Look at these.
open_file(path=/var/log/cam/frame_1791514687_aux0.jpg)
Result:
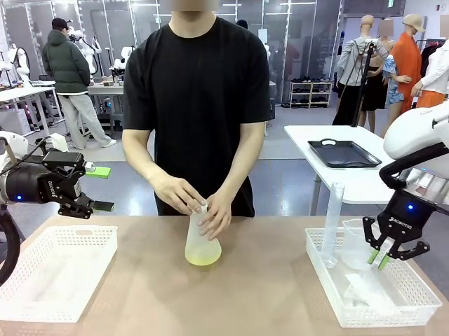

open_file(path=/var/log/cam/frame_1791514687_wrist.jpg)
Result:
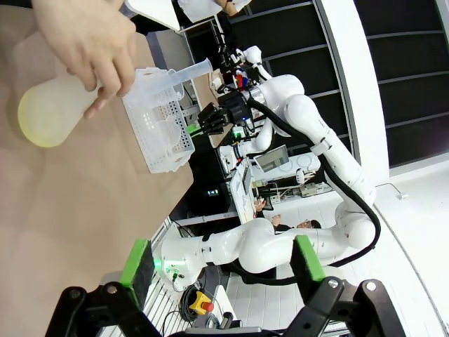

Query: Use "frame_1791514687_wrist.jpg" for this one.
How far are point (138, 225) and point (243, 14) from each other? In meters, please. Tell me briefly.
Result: Around 4.65 m, point to point.
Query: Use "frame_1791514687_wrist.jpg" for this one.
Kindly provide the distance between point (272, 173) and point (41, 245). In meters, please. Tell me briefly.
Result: 2.72 m
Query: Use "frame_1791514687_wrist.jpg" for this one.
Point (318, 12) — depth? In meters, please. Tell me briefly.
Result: Estimated at 3.78 m.
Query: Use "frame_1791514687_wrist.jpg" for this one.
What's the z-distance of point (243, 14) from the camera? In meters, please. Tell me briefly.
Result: The camera is 4.04 m from point (243, 14).
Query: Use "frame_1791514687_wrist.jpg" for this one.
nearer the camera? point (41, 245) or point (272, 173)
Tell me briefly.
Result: Point (41, 245) sits closer.
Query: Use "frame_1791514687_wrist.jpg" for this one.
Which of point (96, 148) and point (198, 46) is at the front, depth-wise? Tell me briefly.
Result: Point (96, 148) is closest.
